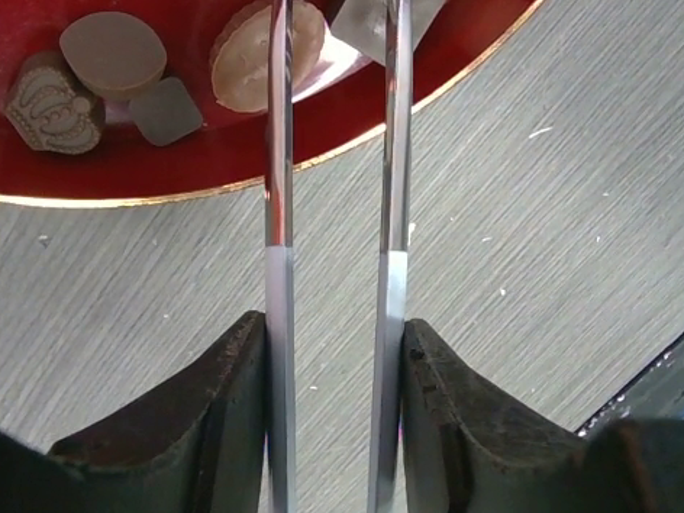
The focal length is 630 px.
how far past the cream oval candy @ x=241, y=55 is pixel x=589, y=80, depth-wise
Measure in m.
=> The range offset of pixel x=589, y=80 beyond the cream oval candy @ x=241, y=55 is 0.065 metres.
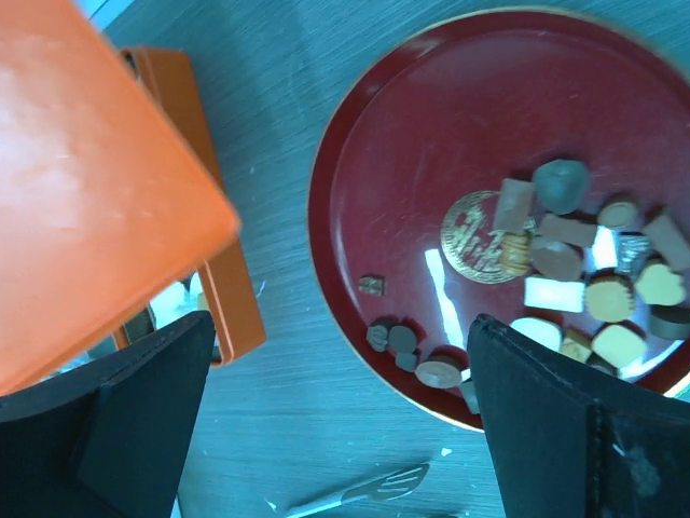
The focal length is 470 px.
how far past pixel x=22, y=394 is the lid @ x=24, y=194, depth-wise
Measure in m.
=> The range offset of the lid @ x=24, y=194 beyond pixel x=22, y=394 is 0.181 metres.
